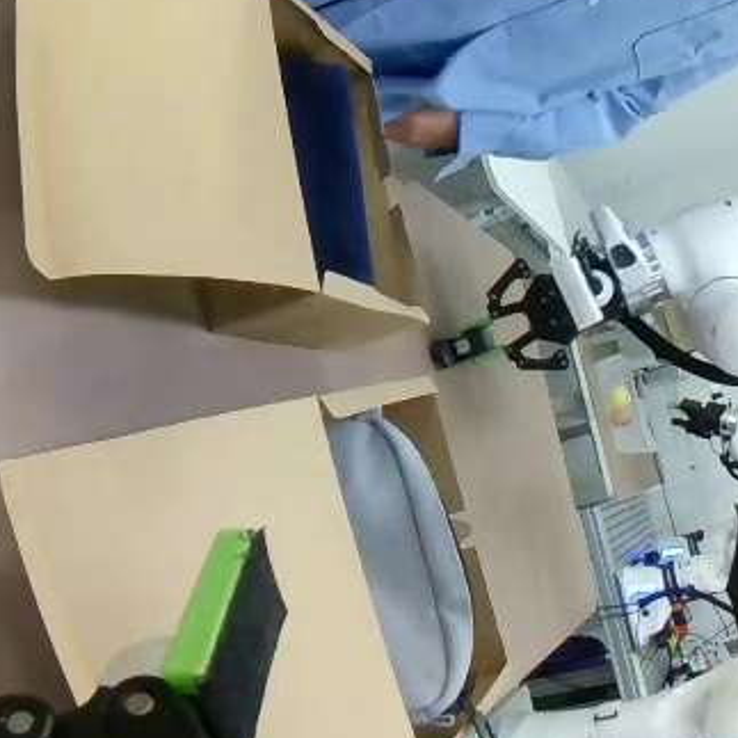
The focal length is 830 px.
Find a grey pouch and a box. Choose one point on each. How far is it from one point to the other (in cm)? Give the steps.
Grey pouch: at (414, 570), depth ≈ 48.8 cm
Box: at (156, 30), depth ≈ 40.8 cm
Offset in the image plane ≈ 33.9 cm
Depth offset = 48.8 - 40.8 = 8.0 cm
Straight-line distance = √(offset in the image plane² + depth offset²) = √(33.9² + 8.0²) = 34.8 cm
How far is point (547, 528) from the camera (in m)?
1.063
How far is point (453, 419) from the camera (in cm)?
85.8
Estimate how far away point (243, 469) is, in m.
0.376
